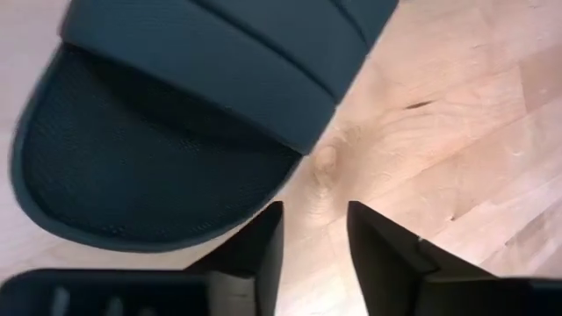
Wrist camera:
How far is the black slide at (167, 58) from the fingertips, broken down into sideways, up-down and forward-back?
0.044 m to the left, 0.055 m up and 0.008 m back.

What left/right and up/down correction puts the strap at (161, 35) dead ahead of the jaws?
0.046 m to the left and 0.062 m up.

